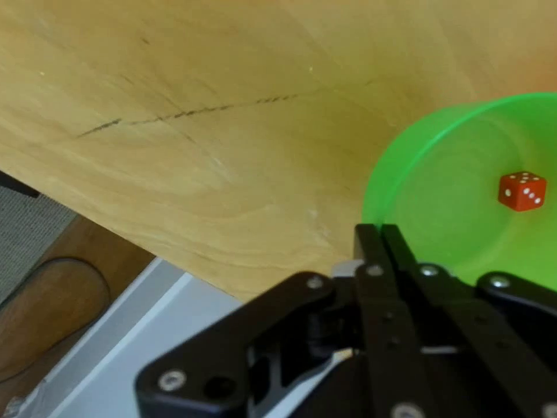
What's the z-distance of the red die at (523,191) from the camera? Answer in a sentence. -> The red die at (523,191) has a depth from the camera of 21.4cm.
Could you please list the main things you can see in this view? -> I can see a black gripper, a green bowl, a red die, a wooden surface and a dark cable.
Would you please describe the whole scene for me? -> A black gripper reaches in from the bottom of the view, next to a green bowl with a red die inside. The bowl is on a light wooden surface that has a dark, scratchy line across it. Off to the lower left, there is a brown floor with a dark cable and a grey area beside it.
Please report the distance between the lens and point (71,97). Answer in a sentence. -> Point (71,97) is at a depth of 19.5cm.
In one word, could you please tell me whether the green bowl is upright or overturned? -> Upright
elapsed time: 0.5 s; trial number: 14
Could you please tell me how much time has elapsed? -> 0.5 s
I want to know how far point (459,260) is from the camera. Answer in a sentence. -> Point (459,260) has a depth from the camera of 23.6cm.
Based on this photo, what's the distance between point (170,163) and the red die at (523,191)? Answer in a sentence. -> Measured in 3D, the distance from point (170,163) to the red die at (523,191) is 18.2cm.
